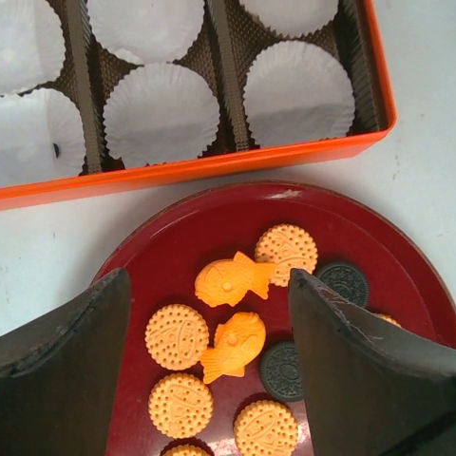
Input: The black disc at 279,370: which way does the orange box at 105,182 have to move to get there, right or left?
Output: Right
Input: The white paper liner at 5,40 stays where it is. Does the black disc need to be moved left or right to reach it?
Output: Left
Input: Looking through the camera, how would the white paper liner at 5,40 have to move, left/right, up/down and forward/back, to end up at the plate at 212,225? I need it in centimeters. A rough figure will do.
Output: 16 cm right, 15 cm down and 0 cm forward
Input: Picture-wise, does getting the black disc to the white paper liner require moving it down or up?
Output: Up
Input: Which direction on screen, down or up, brings the black disc to the orange box at 105,182?
Output: Up
